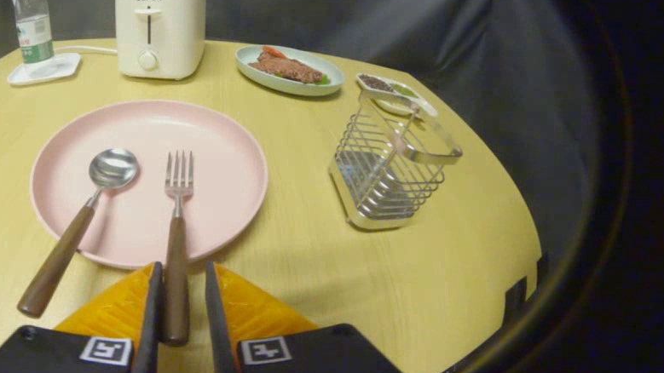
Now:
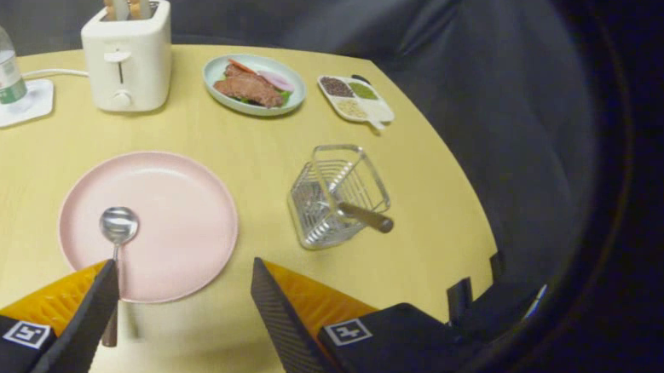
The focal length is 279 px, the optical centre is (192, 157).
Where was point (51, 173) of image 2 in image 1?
[55, 122]
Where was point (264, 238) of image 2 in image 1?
[301, 208]
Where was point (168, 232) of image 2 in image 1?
[174, 184]
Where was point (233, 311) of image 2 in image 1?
hidden
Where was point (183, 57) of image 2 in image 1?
[216, 45]
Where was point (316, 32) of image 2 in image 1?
[353, 41]
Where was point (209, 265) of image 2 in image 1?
[223, 228]
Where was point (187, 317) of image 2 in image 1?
hidden
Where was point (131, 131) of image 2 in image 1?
[153, 95]
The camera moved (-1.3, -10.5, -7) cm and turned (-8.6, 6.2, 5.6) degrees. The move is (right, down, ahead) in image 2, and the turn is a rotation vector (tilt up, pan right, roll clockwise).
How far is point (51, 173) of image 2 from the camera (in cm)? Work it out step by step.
In image 1: (55, 122)
Lens distortion: too large to triangulate
Estimated depth ≈ 36.5 cm
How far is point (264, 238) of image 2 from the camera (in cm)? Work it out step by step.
In image 1: (301, 208)
Lens distortion: too large to triangulate
Estimated depth ≈ 31.6 cm
